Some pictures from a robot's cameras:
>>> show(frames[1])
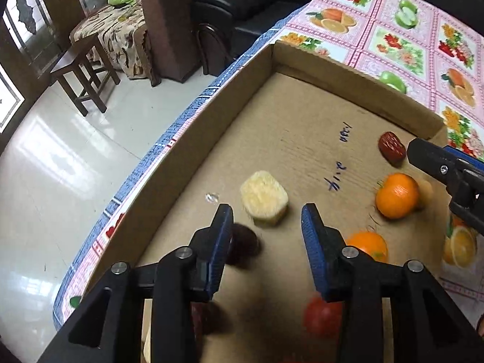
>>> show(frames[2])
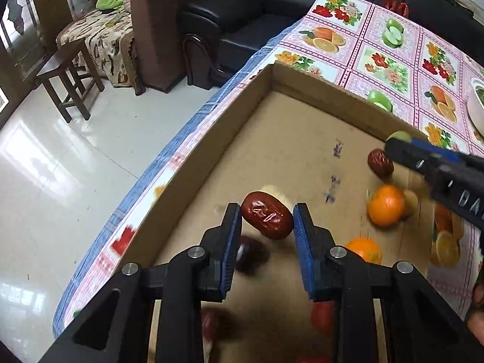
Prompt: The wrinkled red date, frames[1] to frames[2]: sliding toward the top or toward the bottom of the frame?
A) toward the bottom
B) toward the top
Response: A

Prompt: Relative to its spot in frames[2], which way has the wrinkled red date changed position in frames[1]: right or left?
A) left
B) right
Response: B

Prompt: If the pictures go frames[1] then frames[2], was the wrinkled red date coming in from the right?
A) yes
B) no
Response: A

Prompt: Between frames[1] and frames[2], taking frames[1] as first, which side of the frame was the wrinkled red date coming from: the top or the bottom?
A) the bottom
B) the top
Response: B

